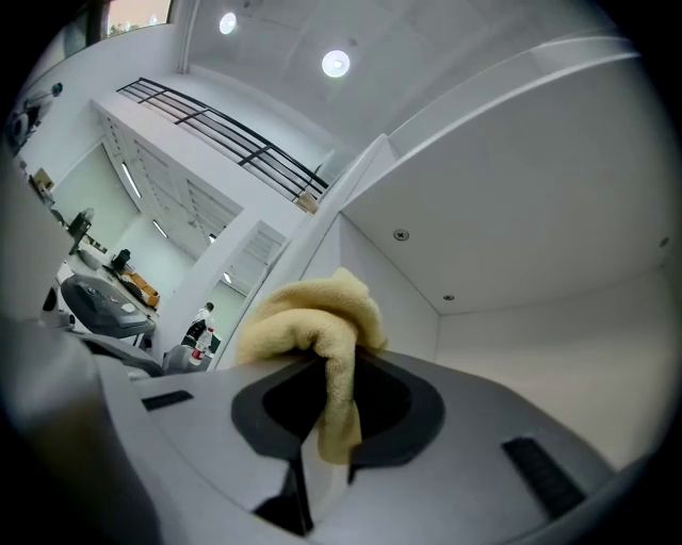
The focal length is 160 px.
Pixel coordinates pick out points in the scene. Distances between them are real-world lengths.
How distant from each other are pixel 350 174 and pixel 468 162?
5.42 inches

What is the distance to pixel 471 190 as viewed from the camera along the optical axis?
0.292ft

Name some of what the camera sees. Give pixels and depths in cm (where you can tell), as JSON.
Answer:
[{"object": "cloth", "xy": [310, 318], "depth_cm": 8.9}, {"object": "shelf", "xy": [533, 192]}]

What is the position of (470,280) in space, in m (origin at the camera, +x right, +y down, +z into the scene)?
(0.150, 0.013, 0.158)

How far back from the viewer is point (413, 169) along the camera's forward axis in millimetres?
98

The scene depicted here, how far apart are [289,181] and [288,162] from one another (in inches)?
15.04

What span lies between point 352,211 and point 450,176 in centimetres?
8.9

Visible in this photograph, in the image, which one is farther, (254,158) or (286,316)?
(254,158)

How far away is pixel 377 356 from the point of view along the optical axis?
0.085m

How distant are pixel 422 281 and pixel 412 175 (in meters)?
0.137

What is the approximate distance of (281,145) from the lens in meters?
2.380

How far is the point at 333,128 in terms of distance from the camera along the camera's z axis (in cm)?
258.4

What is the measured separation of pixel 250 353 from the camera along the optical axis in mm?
79

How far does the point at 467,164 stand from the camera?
0.255 feet

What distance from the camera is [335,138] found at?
9.088ft

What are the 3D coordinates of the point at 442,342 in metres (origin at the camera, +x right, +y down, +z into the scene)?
(0.162, 0.117, 0.221)

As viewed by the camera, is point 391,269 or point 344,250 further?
point 391,269

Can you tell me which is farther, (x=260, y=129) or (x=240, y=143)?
(x=260, y=129)
